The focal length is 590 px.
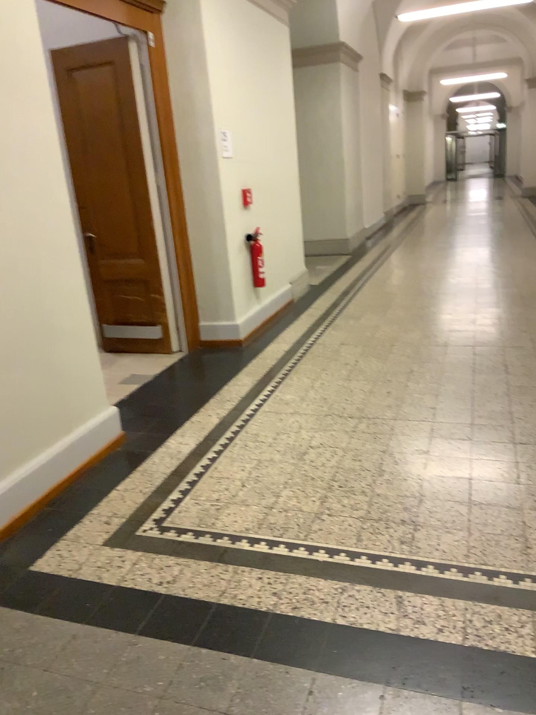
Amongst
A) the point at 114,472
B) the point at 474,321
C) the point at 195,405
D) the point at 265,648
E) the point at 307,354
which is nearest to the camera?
the point at 265,648

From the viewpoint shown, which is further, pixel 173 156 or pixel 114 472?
pixel 173 156

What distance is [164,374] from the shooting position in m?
4.39

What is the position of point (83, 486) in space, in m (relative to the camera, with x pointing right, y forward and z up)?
(-0.88, 2.87, -0.66)

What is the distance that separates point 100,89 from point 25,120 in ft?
6.42

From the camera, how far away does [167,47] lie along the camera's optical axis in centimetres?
440

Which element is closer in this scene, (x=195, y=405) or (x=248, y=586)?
(x=248, y=586)

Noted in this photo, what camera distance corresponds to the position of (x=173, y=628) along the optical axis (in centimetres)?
192

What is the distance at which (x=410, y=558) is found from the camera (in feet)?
7.09

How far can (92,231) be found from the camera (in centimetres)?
485

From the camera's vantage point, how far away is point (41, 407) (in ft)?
9.22

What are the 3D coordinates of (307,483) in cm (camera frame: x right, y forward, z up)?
(19, 275, -62)

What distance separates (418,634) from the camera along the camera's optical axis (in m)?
1.82

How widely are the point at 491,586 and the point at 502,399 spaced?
5.41ft

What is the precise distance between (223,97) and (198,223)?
3.42 ft

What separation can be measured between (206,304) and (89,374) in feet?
6.39

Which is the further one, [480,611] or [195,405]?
[195,405]

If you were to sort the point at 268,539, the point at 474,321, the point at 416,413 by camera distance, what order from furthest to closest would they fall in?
1. the point at 474,321
2. the point at 416,413
3. the point at 268,539

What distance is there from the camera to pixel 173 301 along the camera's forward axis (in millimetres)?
4754

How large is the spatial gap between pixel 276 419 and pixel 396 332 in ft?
5.95

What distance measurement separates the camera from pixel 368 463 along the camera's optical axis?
9.41ft

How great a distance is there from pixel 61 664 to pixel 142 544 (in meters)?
0.61

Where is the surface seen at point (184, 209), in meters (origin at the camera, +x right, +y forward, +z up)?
(-0.66, 4.75, 1.12)
